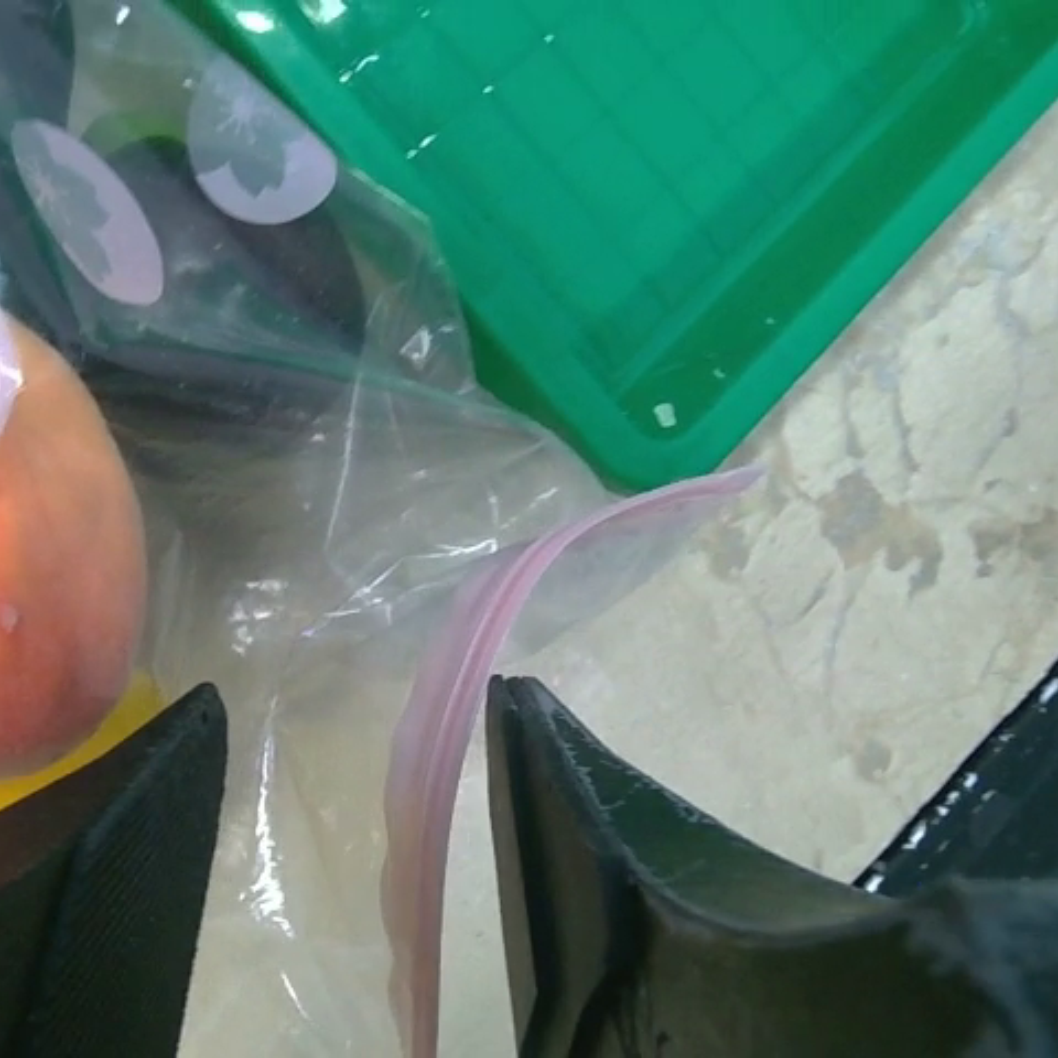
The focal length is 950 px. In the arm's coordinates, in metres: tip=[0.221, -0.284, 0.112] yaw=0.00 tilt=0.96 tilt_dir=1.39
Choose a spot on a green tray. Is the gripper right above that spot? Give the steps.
Green tray: pixel (664, 201)
Going straight down, the gripper lands at: (298, 669)
Error right in the image: about 0.104 m
Error up in the image: about 0.133 m
Image right, in the arm's axes = (cos(yaw), sin(yaw)) = (cos(0.00), sin(0.00)) = (1.000, 0.000)
Image up, in the arm's axes = (-sin(yaw), cos(yaw)) = (0.000, 1.000)
Move = error right * image right + error up * image up = 0.104 * (1.000, 0.000) + 0.133 * (0.000, 1.000) = (0.104, 0.133) m
Goal = tip + move = (0.221, -0.284) + (0.104, 0.133) = (0.325, -0.151) m
Distance to move = sqrt(0.104^2 + 0.133^2) = 0.169 m
Lined up (within 0.02 m)? 0.169 >= 0.02, so no
